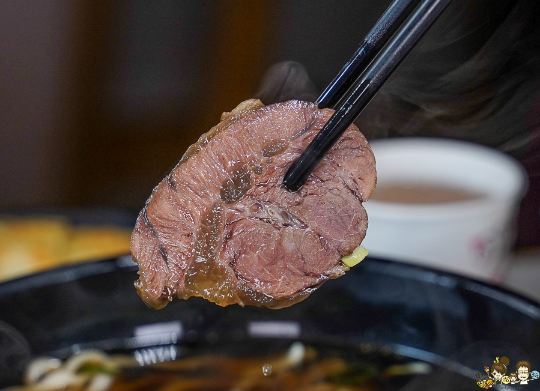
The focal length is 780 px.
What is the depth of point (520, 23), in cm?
28.7
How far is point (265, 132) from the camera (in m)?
0.211
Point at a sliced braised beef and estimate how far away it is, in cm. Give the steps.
Position in the image: (253, 211)
Endpoints: (136, 281), (369, 146)
Size in the image = √((369 − 136)² + (281 − 146)²) = 269 px
Actual size ≈ 7.3 cm
Distance from the camera = focal length × actual size ÷ size in the image = 780 × 7.3 ÷ 269 = 21.2 cm
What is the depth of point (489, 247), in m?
0.299
